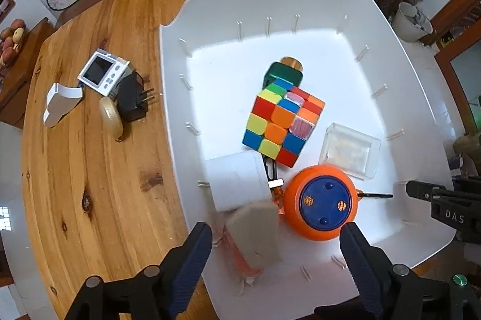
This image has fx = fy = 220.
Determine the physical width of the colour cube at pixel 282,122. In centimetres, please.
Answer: 5.3 centimetres
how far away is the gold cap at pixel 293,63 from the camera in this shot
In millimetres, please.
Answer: 230 millimetres
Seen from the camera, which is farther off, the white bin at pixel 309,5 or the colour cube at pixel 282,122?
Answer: the white bin
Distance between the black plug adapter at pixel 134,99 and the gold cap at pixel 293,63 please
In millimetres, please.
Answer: 189 millimetres
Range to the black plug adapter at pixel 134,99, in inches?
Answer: 8.4 inches
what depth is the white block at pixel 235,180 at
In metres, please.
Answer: 0.210 metres
